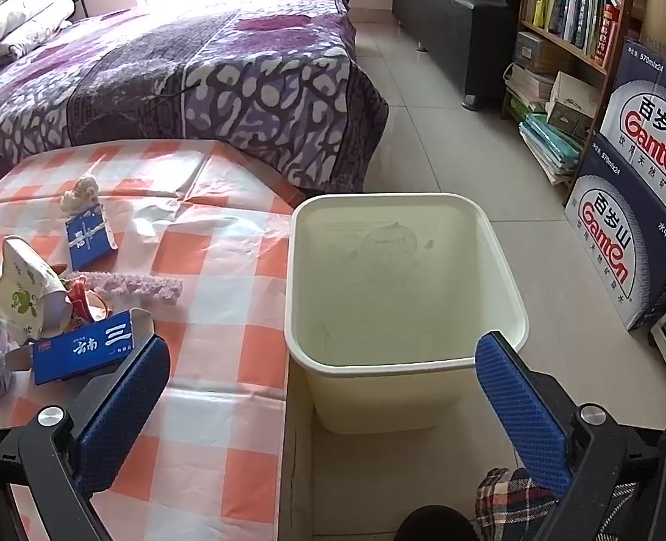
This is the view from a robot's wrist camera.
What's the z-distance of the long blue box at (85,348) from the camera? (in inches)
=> 9.7 in.
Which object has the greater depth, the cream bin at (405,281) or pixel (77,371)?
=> The cream bin at (405,281).
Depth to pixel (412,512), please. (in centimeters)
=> 42.3 cm.
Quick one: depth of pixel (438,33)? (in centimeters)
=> 123.2 cm.
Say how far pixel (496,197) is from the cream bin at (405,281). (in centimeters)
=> 47.7 cm.
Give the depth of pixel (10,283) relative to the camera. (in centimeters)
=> 24.8 cm.
